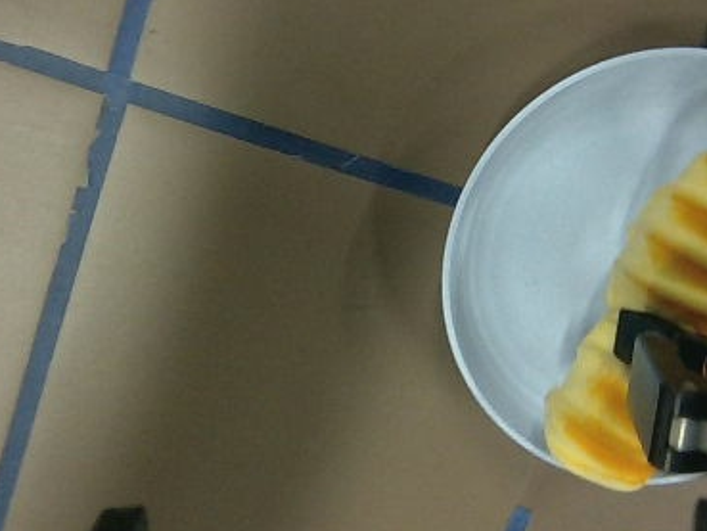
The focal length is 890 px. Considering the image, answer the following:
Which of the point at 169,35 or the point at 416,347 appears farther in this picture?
the point at 416,347

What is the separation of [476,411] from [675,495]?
0.11m

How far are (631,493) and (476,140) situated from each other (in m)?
0.20

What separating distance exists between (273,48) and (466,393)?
0.18m

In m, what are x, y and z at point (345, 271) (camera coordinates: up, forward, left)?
(-0.002, 0.404, 0.004)

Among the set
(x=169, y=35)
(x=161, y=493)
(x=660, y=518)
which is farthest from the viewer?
(x=660, y=518)

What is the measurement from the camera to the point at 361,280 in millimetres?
406

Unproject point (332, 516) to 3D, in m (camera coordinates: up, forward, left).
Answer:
(-0.120, 0.436, 0.010)

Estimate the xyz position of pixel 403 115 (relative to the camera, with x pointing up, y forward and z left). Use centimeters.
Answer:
(6.6, 38.8, -2.2)

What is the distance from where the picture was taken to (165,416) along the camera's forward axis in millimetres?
414

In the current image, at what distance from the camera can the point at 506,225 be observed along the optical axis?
401mm

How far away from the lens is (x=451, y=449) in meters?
0.43

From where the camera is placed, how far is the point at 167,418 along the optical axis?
41.5cm

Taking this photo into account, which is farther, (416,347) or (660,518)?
(660,518)

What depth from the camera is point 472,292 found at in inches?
15.73

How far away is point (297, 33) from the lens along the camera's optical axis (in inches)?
14.73

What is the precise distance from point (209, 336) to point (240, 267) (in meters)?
0.04

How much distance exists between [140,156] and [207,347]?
92 millimetres

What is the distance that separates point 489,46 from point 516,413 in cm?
16.5

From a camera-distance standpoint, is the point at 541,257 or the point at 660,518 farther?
the point at 660,518

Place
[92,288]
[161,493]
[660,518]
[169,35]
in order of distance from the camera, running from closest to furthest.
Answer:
[169,35]
[92,288]
[161,493]
[660,518]

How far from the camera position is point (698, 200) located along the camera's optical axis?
0.33 meters

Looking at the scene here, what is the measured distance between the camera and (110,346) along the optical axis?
403mm
